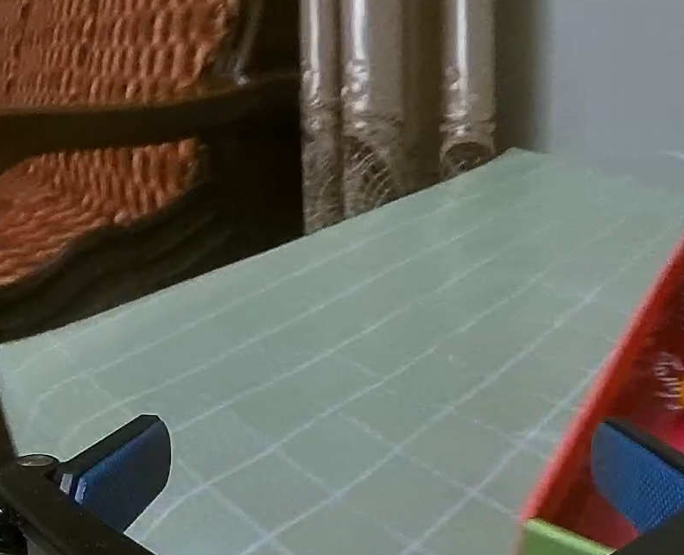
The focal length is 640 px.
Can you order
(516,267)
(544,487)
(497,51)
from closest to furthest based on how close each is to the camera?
1. (544,487)
2. (516,267)
3. (497,51)

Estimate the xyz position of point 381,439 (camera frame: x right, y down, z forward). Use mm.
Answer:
(15, 66, 257)

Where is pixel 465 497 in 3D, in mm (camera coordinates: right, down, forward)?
(44, 81, 224)

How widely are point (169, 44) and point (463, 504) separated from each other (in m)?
0.79

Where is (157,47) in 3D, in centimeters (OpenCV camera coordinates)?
(-26.9, -33.0, 86.6)

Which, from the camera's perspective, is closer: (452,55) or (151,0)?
(452,55)

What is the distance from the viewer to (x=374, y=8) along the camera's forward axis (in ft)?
2.02

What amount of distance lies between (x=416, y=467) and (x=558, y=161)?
463 mm

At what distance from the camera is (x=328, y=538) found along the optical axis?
0.21 meters

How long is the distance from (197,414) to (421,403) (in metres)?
0.10

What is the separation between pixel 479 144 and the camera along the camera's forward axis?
26.79 inches

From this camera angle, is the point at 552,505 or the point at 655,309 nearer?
the point at 552,505

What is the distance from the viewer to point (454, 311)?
13.77 inches

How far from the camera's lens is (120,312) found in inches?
14.23

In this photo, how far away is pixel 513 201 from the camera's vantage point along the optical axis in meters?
0.51

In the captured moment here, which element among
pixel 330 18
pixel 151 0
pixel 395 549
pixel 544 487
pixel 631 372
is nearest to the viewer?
pixel 544 487

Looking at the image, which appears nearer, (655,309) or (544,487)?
(544,487)

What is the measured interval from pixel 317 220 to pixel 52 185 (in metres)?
0.74

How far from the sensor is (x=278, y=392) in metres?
0.29

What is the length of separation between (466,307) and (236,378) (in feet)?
0.44

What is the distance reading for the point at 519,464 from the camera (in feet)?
0.78

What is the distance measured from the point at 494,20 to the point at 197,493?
0.64 meters

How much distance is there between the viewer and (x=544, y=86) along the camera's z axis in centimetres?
67.2
